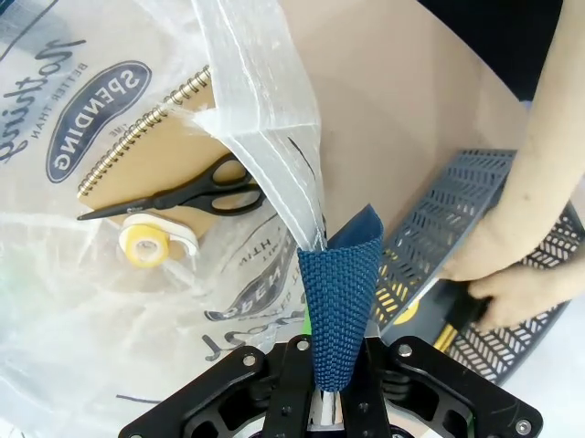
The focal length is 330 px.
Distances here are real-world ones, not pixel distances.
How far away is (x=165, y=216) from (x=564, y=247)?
50.5cm

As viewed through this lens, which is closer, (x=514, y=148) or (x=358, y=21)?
(x=358, y=21)

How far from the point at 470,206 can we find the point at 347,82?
0.621 feet

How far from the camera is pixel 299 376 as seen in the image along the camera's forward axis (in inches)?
3.53

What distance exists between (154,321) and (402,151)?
354 mm

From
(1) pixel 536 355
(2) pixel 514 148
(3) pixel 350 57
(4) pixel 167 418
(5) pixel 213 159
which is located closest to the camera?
(4) pixel 167 418

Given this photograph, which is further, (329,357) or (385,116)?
(385,116)

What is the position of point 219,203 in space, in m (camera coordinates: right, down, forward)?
(-0.070, -0.022, 0.315)

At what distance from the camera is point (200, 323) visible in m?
0.364

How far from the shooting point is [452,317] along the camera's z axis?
1.418 ft

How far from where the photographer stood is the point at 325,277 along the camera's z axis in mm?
87

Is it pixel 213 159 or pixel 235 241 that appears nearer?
pixel 213 159

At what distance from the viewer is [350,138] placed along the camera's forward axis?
36.6 cm

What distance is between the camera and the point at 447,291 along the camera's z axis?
424 mm

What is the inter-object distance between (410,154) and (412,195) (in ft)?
0.167

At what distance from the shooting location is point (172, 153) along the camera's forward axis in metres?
0.272

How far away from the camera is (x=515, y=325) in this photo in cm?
38.7

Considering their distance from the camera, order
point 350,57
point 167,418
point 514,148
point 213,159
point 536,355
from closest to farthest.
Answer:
point 167,418, point 213,159, point 350,57, point 514,148, point 536,355

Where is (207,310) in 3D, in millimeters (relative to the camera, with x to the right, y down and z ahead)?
(-96, 96, 361)

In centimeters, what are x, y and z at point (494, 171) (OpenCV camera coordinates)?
(20.1, -5.5, 28.7)

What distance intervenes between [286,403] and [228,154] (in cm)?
24.7

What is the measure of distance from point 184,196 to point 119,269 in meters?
0.113

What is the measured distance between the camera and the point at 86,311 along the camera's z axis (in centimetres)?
32.2
